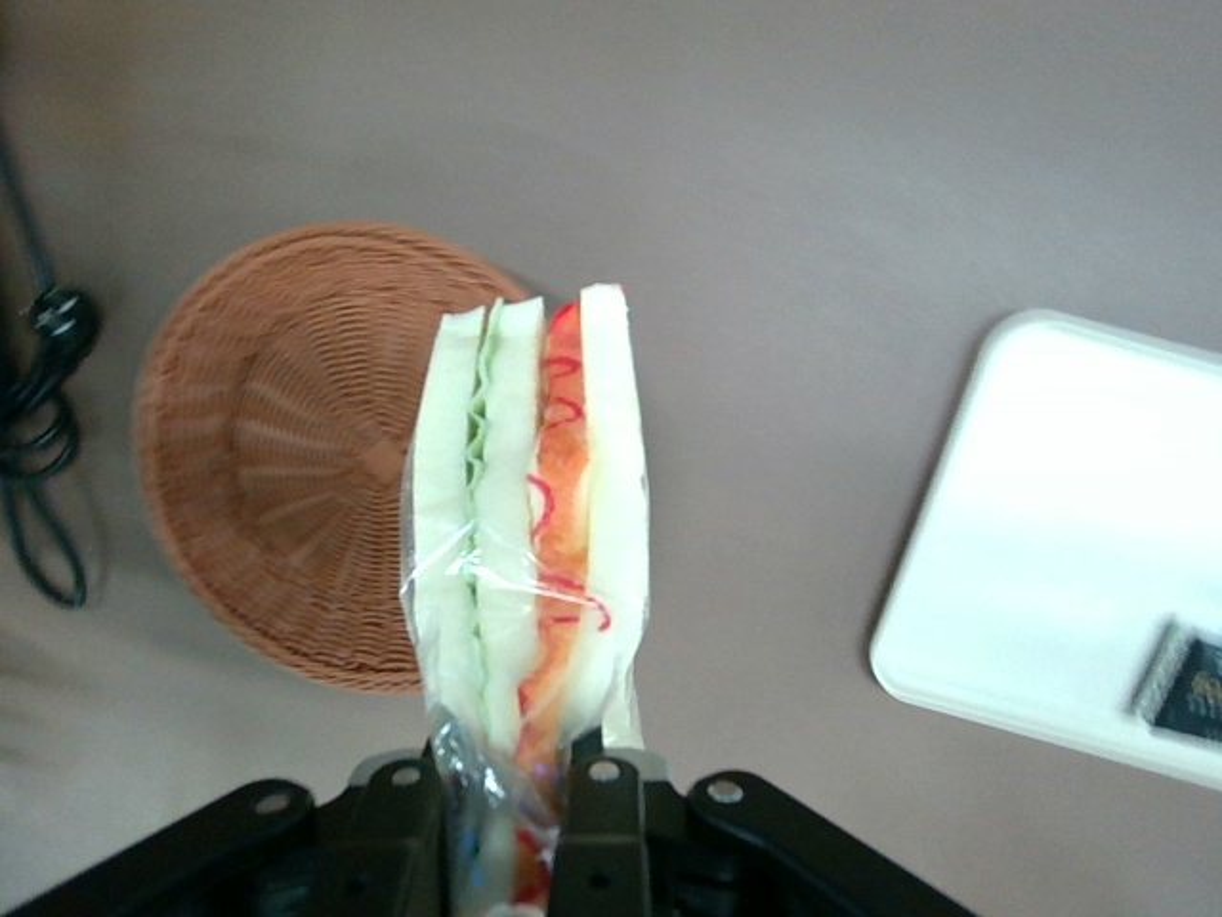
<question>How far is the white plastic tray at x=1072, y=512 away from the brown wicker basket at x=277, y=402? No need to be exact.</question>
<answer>522 mm</answer>
